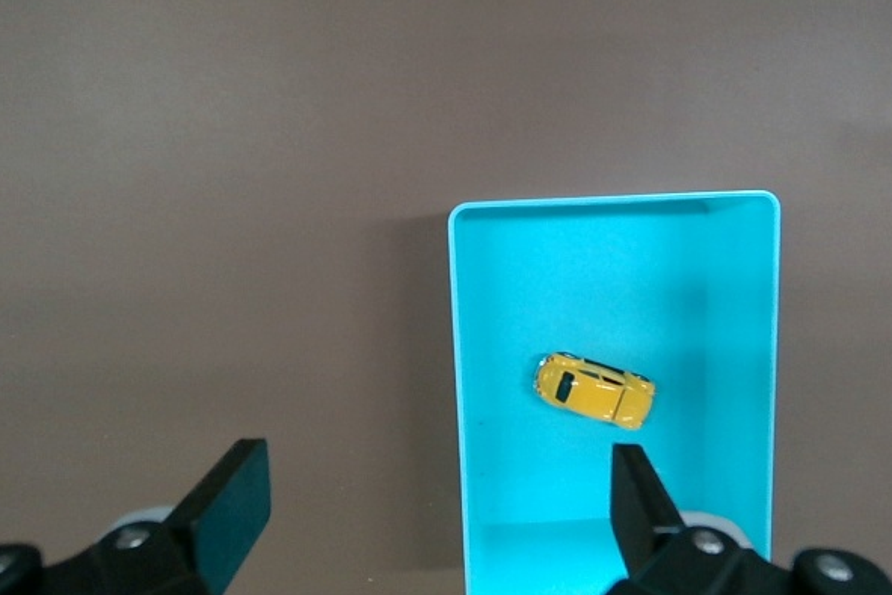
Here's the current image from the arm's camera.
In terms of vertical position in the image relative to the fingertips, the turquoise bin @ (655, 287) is further up.
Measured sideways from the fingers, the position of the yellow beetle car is 97 millimetres to the right.
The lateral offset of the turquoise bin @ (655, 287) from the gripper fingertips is 170 millimetres to the right.
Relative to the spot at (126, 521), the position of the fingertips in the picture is higher.
